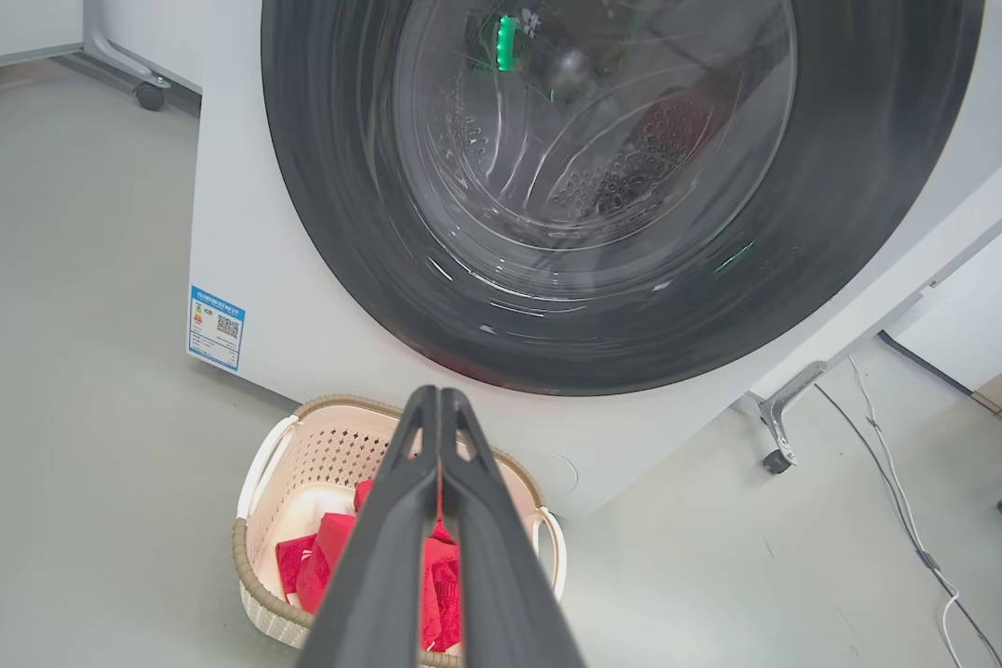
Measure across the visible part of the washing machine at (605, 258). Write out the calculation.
Real span ≈ 65.7 cm
Endpoints: (190, 258), (899, 258)
Span in pixels = 899 - 190 = 709 px
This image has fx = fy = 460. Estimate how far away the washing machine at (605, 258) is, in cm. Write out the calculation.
Depth = focal length * real span / span in pixels = 460 * 65.7 / 709 = 42.6 cm
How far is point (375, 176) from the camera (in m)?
0.390
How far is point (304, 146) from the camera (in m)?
0.374
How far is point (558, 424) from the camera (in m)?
0.524
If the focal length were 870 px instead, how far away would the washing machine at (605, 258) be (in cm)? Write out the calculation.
Depth = focal length * real span / span in pixels = 870 * 65.7 / 709 = 80.6 cm
